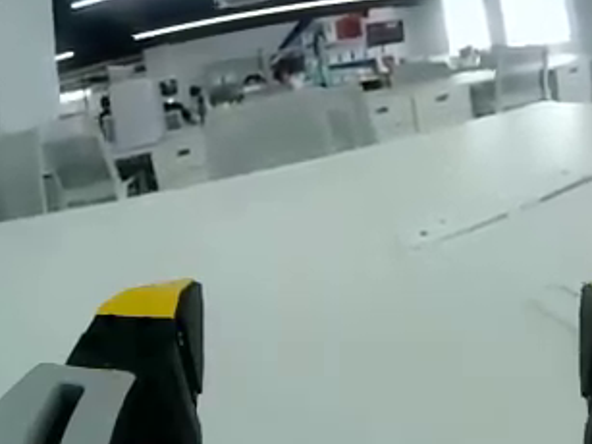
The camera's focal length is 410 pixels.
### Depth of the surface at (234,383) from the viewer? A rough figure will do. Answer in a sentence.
Along the camera's viewing axis, the surface at (234,383) is 30 cm out.

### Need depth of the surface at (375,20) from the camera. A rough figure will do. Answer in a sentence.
Measured from the camera, the surface at (375,20) is 430 cm away.

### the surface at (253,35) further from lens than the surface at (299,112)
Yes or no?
Yes

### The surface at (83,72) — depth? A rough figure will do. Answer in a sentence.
By my estimate, the surface at (83,72) is 490 cm from the camera.

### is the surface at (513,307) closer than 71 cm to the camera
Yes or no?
Yes

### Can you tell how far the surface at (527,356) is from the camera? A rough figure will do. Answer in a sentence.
The surface at (527,356) lies at roughly 24 cm from the camera.

